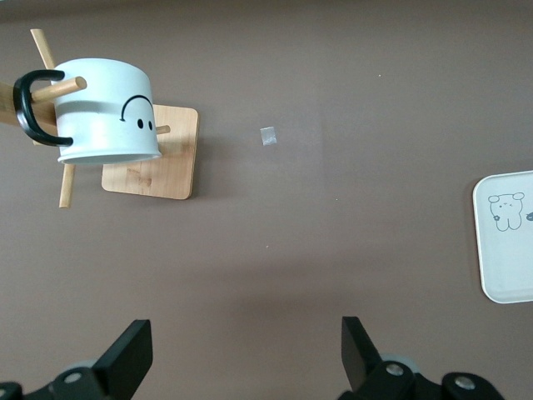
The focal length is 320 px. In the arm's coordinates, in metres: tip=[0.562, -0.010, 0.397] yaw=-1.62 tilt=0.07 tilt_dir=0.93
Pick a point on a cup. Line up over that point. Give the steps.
Cup: at (106, 121)
Where the gripper would land: (278, 228)
Gap right in the image ≈ -0.135 m
Gap up in the image ≈ 0.131 m
Image right, in the arm's axes = (cos(yaw), sin(yaw)) = (cos(-1.62), sin(-1.62)) = (-0.049, -0.999)
Image up, in the arm's axes = (-sin(yaw), cos(yaw)) = (0.999, -0.049)
Move = gap right × image right + gap up × image up = -0.135 × (-0.049, -0.999) + 0.131 × (0.999, -0.049) = (0.137, 0.128) m
New position = tip + move = (0.562, -0.010) + (0.137, 0.128) = (0.699, 0.118) m
Distance to move = √(0.137² + 0.128²) = 0.187 m
Lined up to begin with (within 0.02 m)? 0.187 ≥ 0.02, so no
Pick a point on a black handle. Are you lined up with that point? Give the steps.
Black handle: at (30, 127)
Where the gripper would land: (278, 228)
Gap right in the image ≈ -0.177 m
Gap up in the image ≈ 0.120 m
Image right, in the arm's axes = (cos(yaw), sin(yaw)) = (cos(-1.62), sin(-1.62)) = (-0.049, -0.999)
Image up, in the arm's axes = (-sin(yaw), cos(yaw)) = (0.999, -0.049)
Move = gap right × image right + gap up × image up = -0.177 × (-0.049, -0.999) + 0.120 × (0.999, -0.049) = (0.129, 0.171) m
New position = tip + move = (0.562, -0.010) + (0.129, 0.171) = (0.691, 0.161) m
Distance to move = √(0.129² + 0.171²) = 0.214 m
Lined up (within 0.02 m)? 0.214 ≥ 0.02, so no
